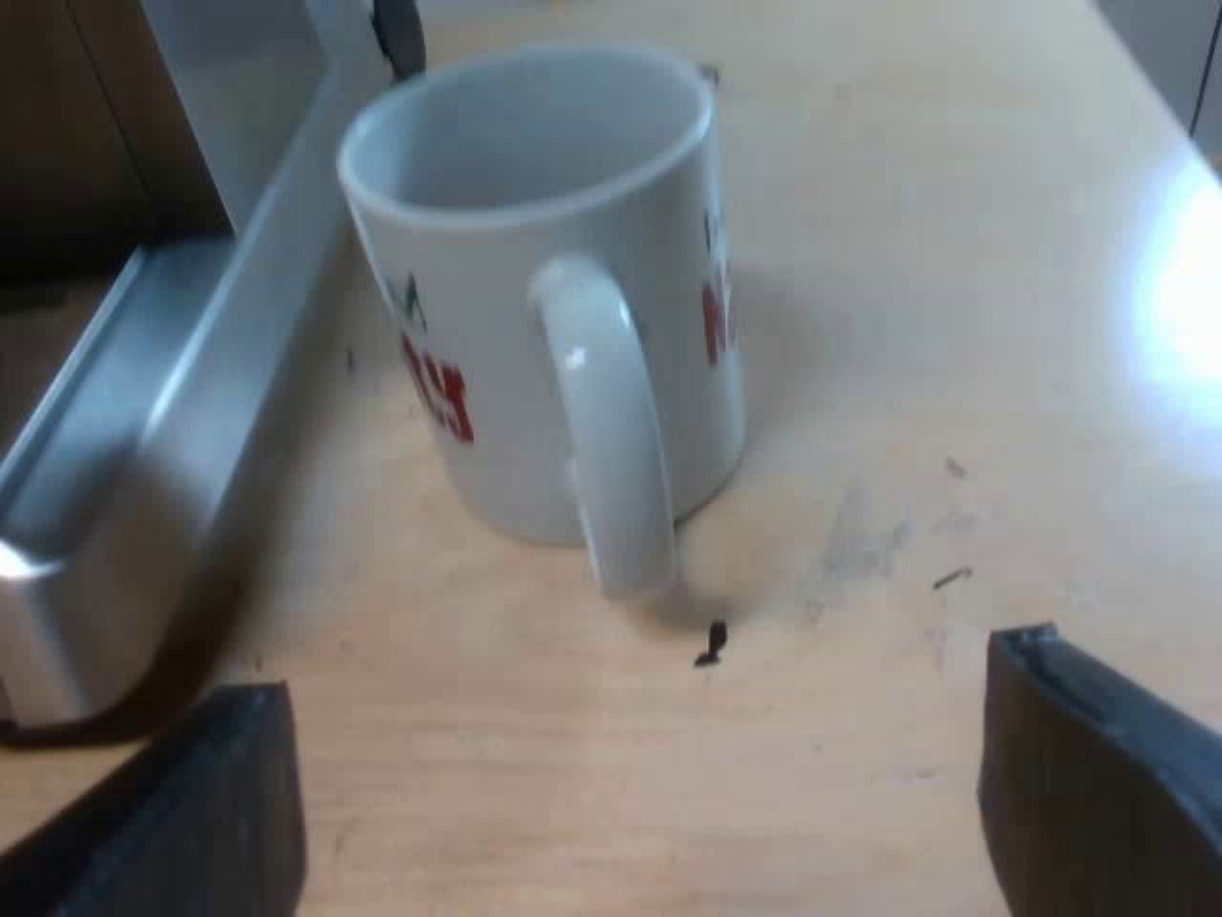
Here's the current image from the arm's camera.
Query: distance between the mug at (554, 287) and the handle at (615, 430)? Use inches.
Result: About 1.3 in, straight-line.
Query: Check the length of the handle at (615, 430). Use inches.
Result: I'd guess 2.7 in.
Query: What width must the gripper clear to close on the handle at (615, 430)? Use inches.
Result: It measures about 0.7 in.
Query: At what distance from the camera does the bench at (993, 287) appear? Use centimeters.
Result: It's about 34.1 cm away.
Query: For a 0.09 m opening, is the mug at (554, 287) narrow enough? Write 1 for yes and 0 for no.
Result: 1
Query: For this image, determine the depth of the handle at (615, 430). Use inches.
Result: The depth is 8.4 in.
